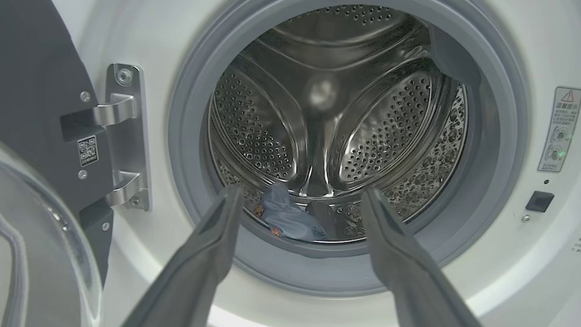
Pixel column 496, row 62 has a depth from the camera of 22.9 cm.
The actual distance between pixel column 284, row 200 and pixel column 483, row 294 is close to 28.5 cm.
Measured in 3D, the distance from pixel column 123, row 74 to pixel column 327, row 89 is 43.1 cm.
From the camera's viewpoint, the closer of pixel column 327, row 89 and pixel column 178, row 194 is pixel column 178, row 194.
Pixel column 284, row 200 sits 45.5 cm from the camera.
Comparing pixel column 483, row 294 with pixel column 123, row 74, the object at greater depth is pixel column 483, row 294.
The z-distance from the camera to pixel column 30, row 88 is 17.7 cm.
